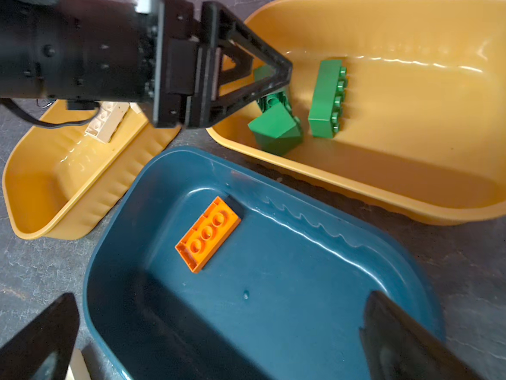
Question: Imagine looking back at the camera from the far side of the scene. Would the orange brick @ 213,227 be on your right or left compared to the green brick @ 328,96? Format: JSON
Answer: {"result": "right"}

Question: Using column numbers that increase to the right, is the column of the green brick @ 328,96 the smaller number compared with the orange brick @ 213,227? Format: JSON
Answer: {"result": "no"}

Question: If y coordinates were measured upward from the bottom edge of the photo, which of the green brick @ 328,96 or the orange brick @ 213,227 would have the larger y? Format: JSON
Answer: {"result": "the green brick"}

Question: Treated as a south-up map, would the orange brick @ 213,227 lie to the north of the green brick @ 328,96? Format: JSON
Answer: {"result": "yes"}

